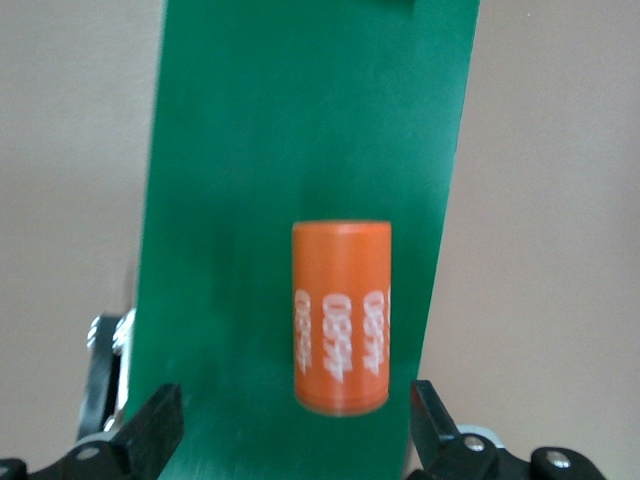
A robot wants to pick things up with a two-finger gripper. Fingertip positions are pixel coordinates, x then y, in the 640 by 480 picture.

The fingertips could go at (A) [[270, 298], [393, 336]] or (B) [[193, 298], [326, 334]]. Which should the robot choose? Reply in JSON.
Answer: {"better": "A", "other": "finger_hits_object"}

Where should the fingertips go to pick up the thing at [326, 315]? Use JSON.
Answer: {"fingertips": [[266, 307], [400, 301]]}

